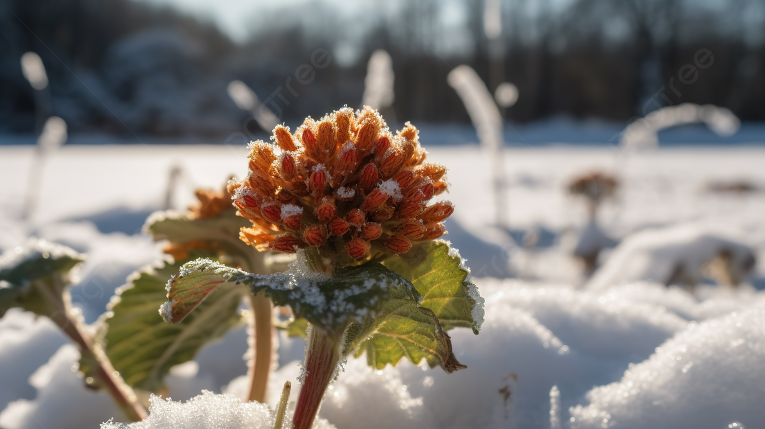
the depth at the hairy stem near (101, 366)?
(1) 82.1cm
(2) 37.5cm
(3) 17.2cm
(3)
need width of the hairy stem near (101, 366)
Answer in cm.
0.5cm
